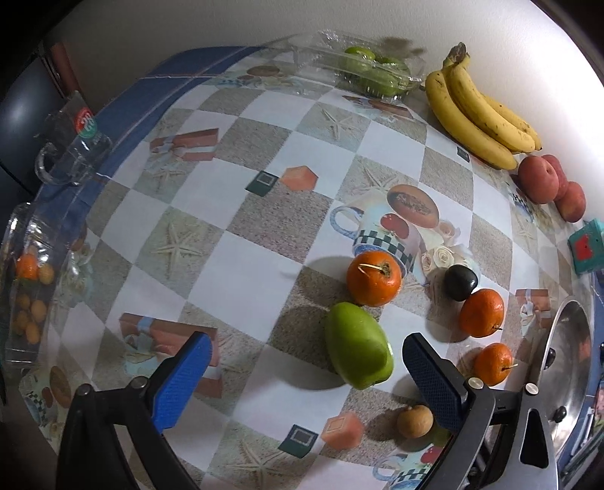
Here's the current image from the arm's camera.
1. Is the big green fruit at (357, 345) or the bananas at (479, 121) the nearer one?
The big green fruit
2. dist the big green fruit at (357, 345) to the orange at (374, 278) (metres)?
Around 0.041 m
3. What's the distance between the bananas at (479, 121) and the worktop at (242, 264) (metres)?
Around 0.323 m
4. How far into the scene is the spot at (164, 303), counting from the camera (metres)?
Around 0.152 m
5. Going by depth from the camera, is the orange at (374, 278) the nearer one relative to the worktop at (242, 264)? Reply YES or NO.
YES
6. depth from camera for the spot at (434, 247)
Measure in metres.
Around 0.176 m
7. For the log: distance between the spot at (164, 303) and the spot at (290, 269) (metres)?
Around 0.102 m
